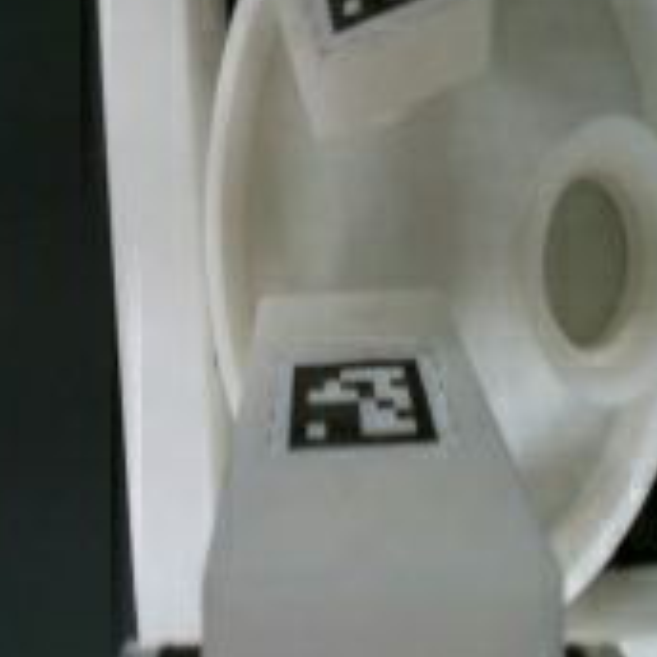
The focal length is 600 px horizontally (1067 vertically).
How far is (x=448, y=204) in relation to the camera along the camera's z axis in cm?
14.3

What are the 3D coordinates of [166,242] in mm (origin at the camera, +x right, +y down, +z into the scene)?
(-36, -11, 134)

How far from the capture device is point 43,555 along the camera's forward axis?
173 millimetres

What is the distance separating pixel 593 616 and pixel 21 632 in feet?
0.505

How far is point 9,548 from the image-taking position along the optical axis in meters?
0.175

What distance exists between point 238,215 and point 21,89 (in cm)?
7.7

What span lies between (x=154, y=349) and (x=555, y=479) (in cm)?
9.1

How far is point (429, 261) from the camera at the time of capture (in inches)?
5.63

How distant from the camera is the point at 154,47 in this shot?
0.435 ft

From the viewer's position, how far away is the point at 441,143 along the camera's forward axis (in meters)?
0.142

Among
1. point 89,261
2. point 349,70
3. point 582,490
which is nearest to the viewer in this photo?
point 349,70

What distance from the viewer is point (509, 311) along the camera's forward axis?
140mm

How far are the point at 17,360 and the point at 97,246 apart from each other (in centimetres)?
3.1

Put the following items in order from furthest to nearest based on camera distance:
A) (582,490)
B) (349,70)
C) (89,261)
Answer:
1. (89,261)
2. (582,490)
3. (349,70)

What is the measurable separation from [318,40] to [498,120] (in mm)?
58

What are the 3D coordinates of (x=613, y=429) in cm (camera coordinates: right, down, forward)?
(6.0, 1.2, 12.7)

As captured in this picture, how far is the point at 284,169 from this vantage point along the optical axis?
14.0 centimetres

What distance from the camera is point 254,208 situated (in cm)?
13.8

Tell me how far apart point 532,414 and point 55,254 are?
129 millimetres

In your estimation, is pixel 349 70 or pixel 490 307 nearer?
pixel 349 70

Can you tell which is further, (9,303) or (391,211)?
(9,303)

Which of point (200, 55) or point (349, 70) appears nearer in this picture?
point (349, 70)

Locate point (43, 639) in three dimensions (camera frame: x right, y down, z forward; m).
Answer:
(-0.082, 0.051, 0.174)
